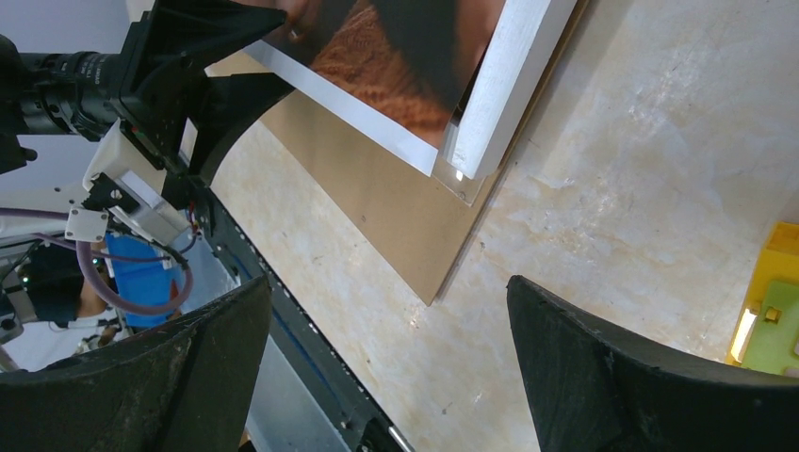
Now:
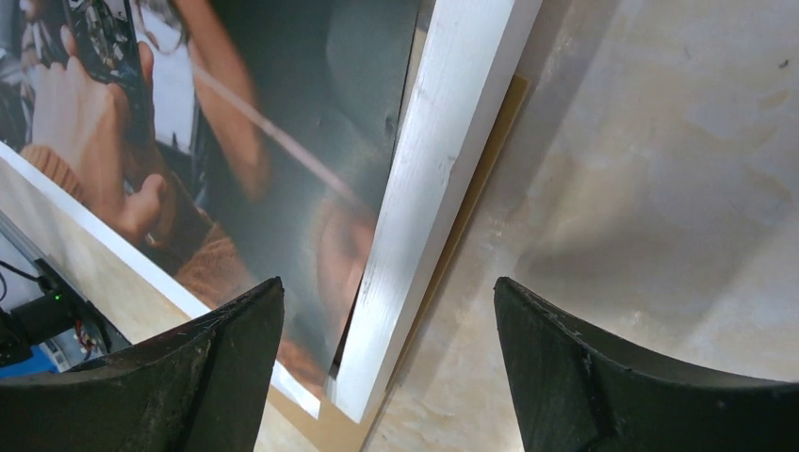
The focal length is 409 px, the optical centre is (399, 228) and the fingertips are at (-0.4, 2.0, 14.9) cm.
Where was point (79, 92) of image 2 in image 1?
out of view
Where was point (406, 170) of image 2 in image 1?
out of view
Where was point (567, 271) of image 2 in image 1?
out of view
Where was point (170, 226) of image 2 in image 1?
[314, 15]
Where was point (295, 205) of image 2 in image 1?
out of view
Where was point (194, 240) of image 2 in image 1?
[336, 21]
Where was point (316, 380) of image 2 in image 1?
[438, 126]
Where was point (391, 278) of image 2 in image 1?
out of view
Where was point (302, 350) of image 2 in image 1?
[428, 101]
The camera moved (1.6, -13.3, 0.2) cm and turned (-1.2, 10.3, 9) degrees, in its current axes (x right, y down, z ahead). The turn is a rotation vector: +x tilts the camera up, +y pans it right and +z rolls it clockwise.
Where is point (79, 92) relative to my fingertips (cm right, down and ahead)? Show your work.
Same point in image 1: out of view, so can't triangulate
Depth by eye ≈ 26.8 cm
Right of the camera ≈ -21.3 cm
Down from the camera ≈ -9.1 cm
From the fingertips = (right, down, depth) - fingertips = (-21.3, -9.1, 26.8) - (-0.4, 2.0, 14.9) = (-20.9, -11.1, 11.9) cm
Between the fingers? no
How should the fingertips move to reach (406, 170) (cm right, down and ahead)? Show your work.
Same point in image 1: out of view, so can't triangulate
Depth by eye ≈ 13.5 cm
Right of the camera = (x - centre x) · depth / focal length = (406 - 399) · 13.5 / 409 = 0.2 cm
Down from the camera = (y - centre y) · depth / focal length = (170 - 228) · 13.5 / 409 = -1.9 cm
From the fingertips = (right, down, depth) - fingertips = (0.2, -1.9, 13.5) - (-0.4, 2.0, 14.9) = (0.6, -3.9, -1.4) cm
Between the fingers? no
